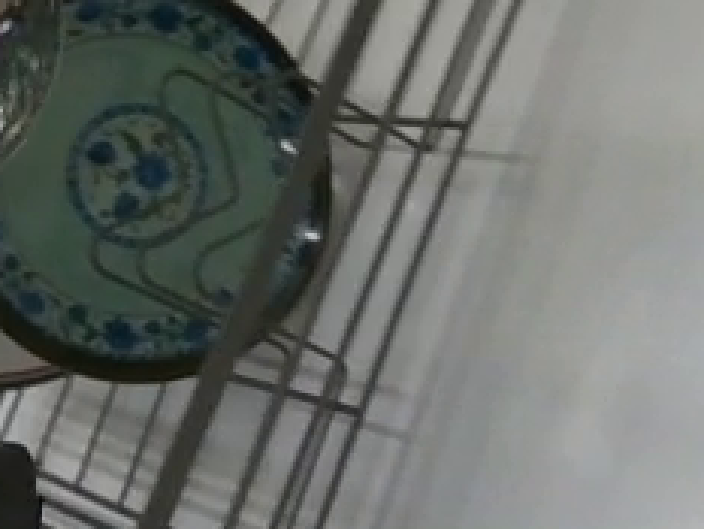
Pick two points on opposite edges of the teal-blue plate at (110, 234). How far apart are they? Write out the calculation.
Real size ≈ 14.9 cm
Edge pixels: (38, 355), (229, 1)
Size in the image = sqrt((229 - 38)^2 + (355 - 1)^2) = 402 px
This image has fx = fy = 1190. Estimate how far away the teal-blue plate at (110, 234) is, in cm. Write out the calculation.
Distance from the camera = focal length * real size / size in the image = 1190 * 14.9 / 402 = 44.1 cm
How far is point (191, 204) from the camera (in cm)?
45.2
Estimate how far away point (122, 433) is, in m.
0.50
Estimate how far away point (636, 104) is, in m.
0.41
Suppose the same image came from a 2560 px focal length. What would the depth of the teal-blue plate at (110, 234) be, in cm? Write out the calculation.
Distance from the camera = focal length * real size / size in the image = 2560 * 14.9 / 402 = 94.9 cm
